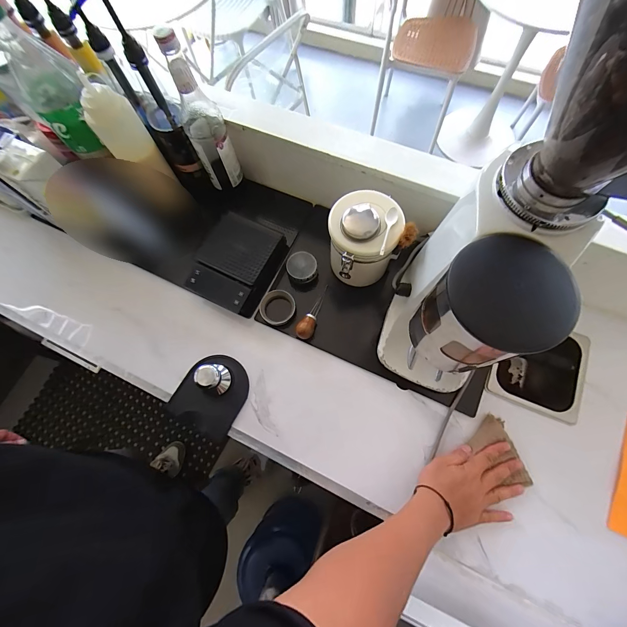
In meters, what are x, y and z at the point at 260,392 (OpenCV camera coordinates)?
(-0.101, 0.149, 0.588)

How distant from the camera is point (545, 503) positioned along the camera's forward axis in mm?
511

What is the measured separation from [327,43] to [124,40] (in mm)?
1537

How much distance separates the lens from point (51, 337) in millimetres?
627

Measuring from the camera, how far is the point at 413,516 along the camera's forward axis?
418 millimetres

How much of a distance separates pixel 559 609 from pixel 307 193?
2.711ft

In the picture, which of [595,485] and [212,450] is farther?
[212,450]

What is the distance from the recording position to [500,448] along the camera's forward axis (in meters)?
0.52

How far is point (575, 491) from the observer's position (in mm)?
510

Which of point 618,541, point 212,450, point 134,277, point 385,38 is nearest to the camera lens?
point 618,541

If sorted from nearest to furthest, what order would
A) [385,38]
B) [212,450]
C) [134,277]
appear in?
[134,277] < [212,450] < [385,38]

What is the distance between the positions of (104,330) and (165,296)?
0.453 feet

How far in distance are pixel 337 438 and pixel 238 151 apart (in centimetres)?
60.6

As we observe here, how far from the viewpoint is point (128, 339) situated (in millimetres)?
627

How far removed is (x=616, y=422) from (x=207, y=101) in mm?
894

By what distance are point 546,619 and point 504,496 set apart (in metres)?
0.17

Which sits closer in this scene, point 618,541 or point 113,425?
point 618,541

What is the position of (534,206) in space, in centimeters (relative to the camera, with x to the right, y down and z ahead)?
(22.5, -10.9, 31.6)

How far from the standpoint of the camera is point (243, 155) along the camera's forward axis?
661mm

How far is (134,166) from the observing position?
0.61 meters

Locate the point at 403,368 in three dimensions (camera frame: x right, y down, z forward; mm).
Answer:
(163, 99, 561)

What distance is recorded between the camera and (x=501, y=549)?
0.49m
